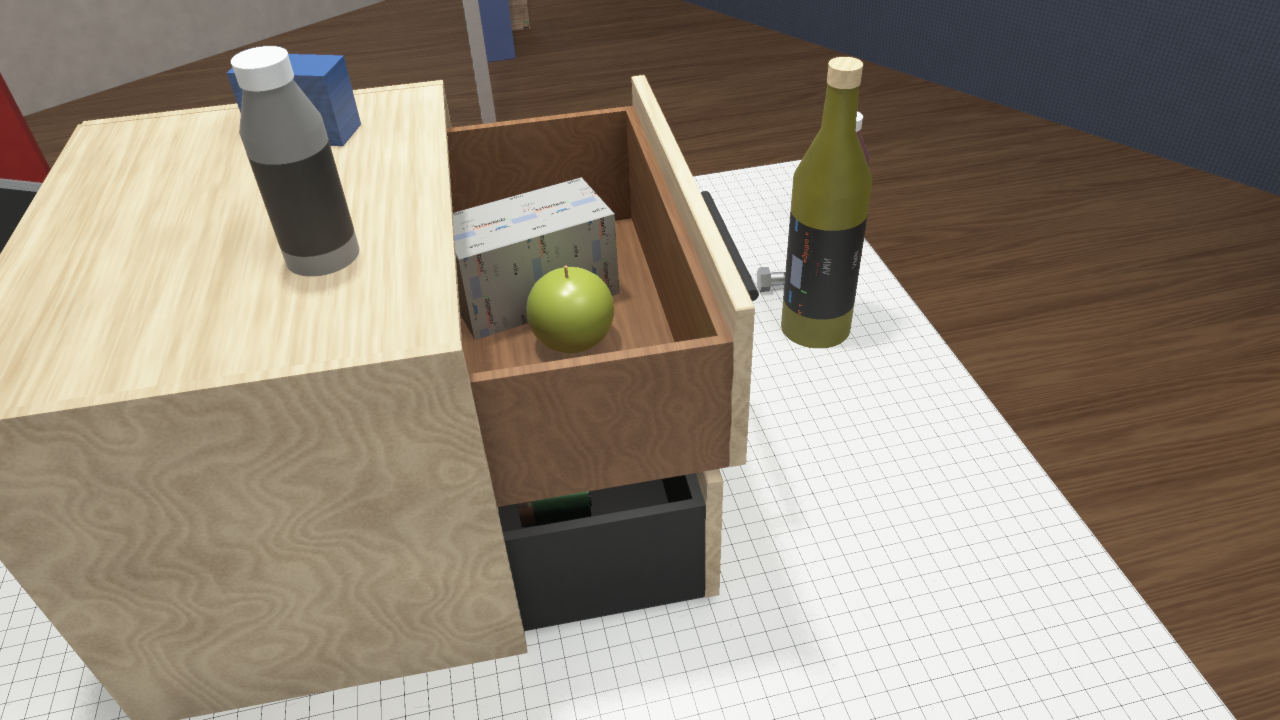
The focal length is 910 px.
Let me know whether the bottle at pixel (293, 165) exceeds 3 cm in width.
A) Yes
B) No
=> A)
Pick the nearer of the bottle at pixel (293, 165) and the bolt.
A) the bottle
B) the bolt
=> A)
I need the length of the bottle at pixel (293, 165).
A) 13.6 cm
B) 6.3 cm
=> A)
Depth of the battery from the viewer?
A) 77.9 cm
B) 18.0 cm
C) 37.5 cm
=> A)
